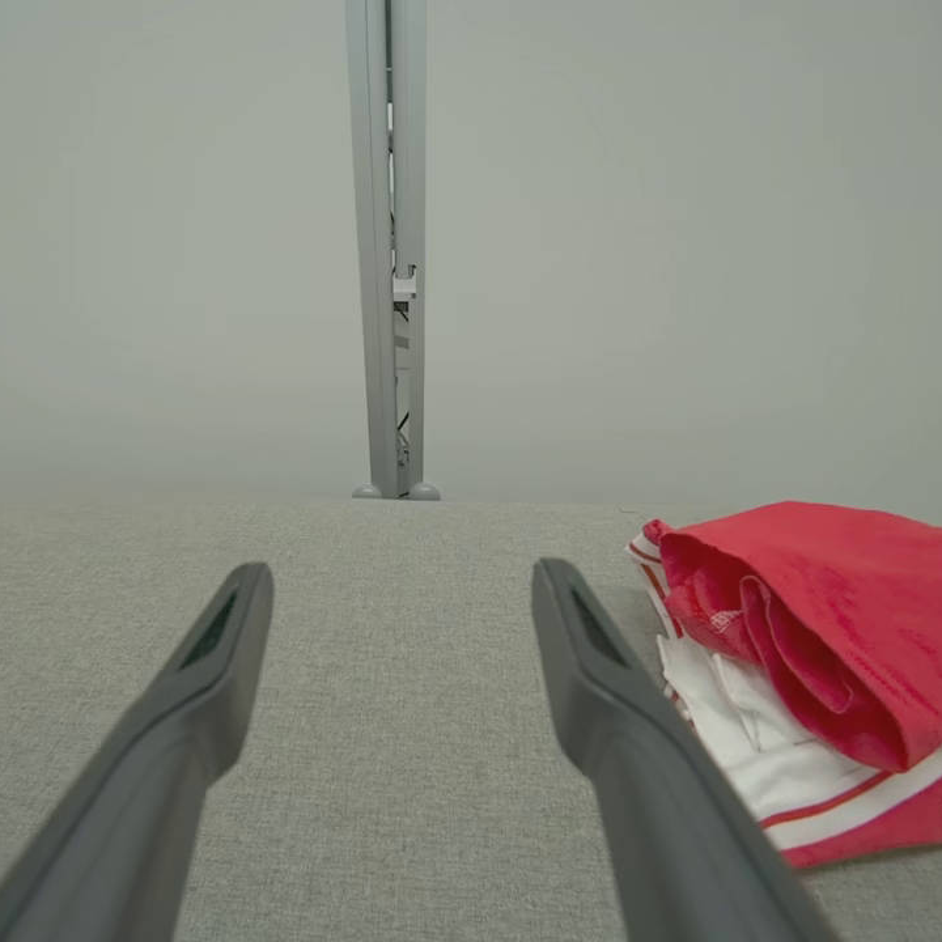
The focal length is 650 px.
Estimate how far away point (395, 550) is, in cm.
43.6
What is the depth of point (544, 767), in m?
0.274
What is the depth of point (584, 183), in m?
0.647
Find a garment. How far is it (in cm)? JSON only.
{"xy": [932, 697], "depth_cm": 21.6}
